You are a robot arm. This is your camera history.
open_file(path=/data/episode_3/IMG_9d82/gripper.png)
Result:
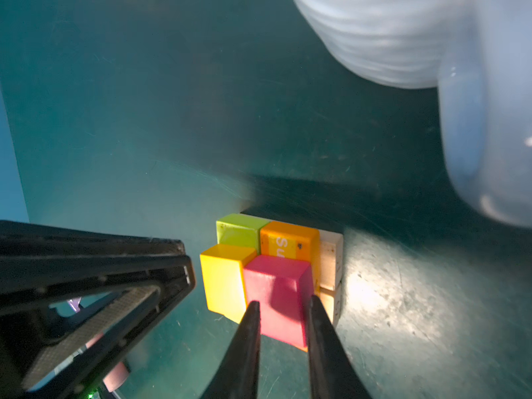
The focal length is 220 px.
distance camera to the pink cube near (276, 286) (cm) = 10.0
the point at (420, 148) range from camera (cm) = 9.4
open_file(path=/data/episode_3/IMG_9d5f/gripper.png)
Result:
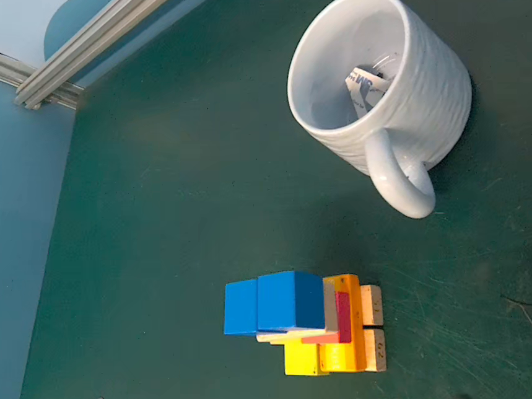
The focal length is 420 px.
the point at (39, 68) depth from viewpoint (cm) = 76.6
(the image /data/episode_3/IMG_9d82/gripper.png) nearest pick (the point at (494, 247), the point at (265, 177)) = point at (494, 247)
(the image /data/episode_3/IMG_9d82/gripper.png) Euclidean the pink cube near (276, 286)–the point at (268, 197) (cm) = 5.8
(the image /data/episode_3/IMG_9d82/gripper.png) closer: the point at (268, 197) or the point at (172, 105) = point at (268, 197)
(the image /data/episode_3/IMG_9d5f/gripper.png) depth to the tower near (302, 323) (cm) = 23.9
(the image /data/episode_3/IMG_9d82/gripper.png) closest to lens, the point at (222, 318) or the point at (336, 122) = point at (336, 122)
